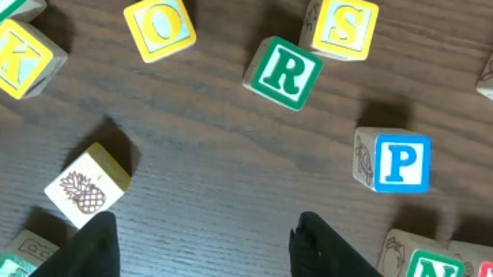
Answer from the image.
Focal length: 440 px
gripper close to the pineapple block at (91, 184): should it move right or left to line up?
left
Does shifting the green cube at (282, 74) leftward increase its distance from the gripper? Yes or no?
no
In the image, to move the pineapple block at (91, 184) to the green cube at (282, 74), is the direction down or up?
up
